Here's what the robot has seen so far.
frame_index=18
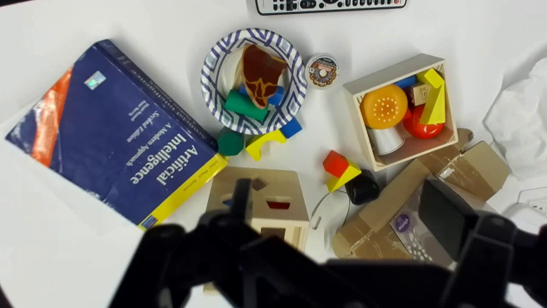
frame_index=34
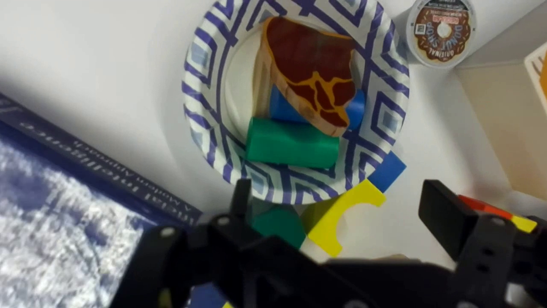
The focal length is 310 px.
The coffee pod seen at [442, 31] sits 20.5 centimetres from the camera.
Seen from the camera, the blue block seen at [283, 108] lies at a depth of 21.4 centimetres.
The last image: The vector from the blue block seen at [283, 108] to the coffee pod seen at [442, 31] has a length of 11.5 centimetres.
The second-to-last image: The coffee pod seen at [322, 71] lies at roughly 43.8 centimetres from the camera.
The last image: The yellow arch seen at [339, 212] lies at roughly 23.5 centimetres from the camera.
